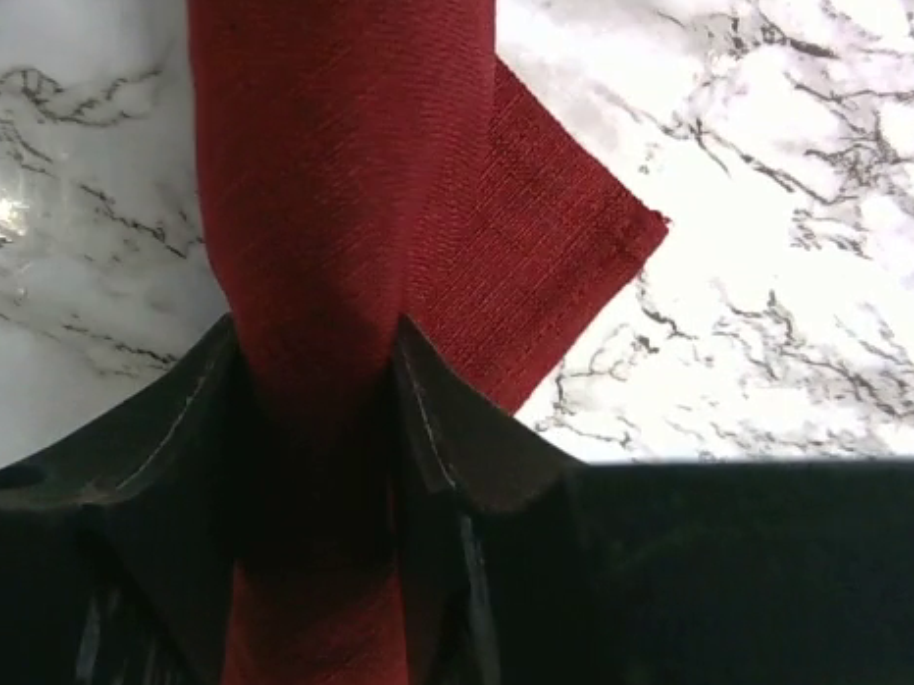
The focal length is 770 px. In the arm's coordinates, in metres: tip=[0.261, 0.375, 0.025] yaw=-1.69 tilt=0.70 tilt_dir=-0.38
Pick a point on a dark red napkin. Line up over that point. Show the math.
Dark red napkin: pixel (385, 173)
Where the gripper would land: (317, 333)
Offset right in the image ≈ 0.004 m
Offset up in the image ≈ 0.036 m
Image right, in the arm's axes = (cos(yaw), sin(yaw)) = (cos(-1.69), sin(-1.69)) = (-0.119, -0.993)
Image up, in the arm's axes = (-sin(yaw), cos(yaw)) = (0.993, -0.119)
Move = offset right × image right + offset up × image up = 0.004 × (-0.119, -0.993) + 0.036 × (0.993, -0.119) = (0.035, -0.008) m
New position = tip + move = (0.261, 0.375) + (0.035, -0.008) = (0.296, 0.367) m
Distance to move = √(0.035² + (-0.008)²) = 0.036 m
Already lined up (within 0.02 m)? 0.036 ≥ 0.02, so no
